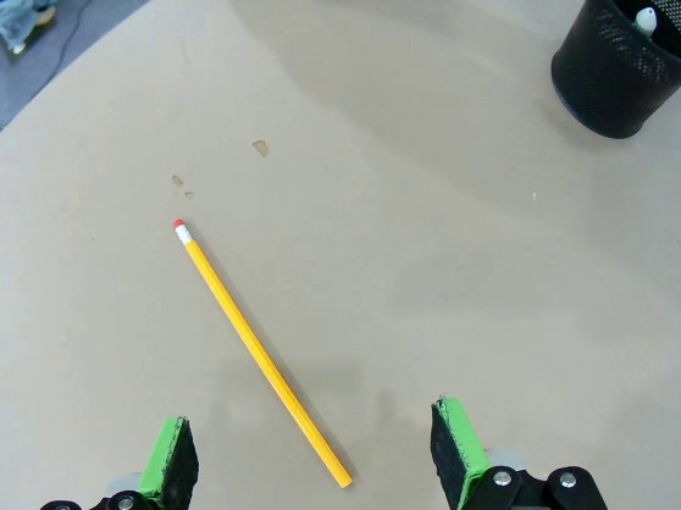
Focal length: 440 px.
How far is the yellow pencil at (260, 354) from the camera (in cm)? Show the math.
True span ~ 18.4 cm
Endpoints: (174, 223), (346, 484)
Span in pixels = sqrt((346 - 174)**2 + (484 - 223)**2) = 313 px
Distance = focal length * true span / span in pixels = 440 * 18.4 / 313 = 25.9 cm
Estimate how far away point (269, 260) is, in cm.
25.6
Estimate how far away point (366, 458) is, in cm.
23.6
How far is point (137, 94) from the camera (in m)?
0.28
